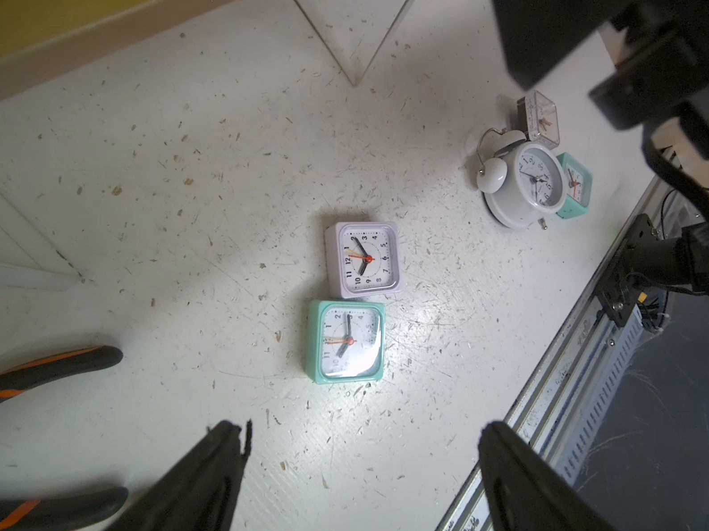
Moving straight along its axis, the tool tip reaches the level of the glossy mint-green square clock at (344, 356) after 11.7 centimeters.
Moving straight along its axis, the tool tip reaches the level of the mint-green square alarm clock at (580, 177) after 34.1 centimeters.
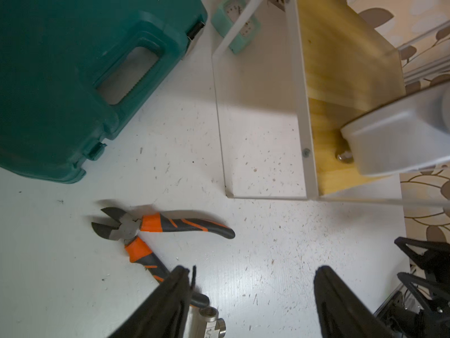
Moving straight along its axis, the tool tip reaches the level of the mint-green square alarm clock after 30.1 centimeters.
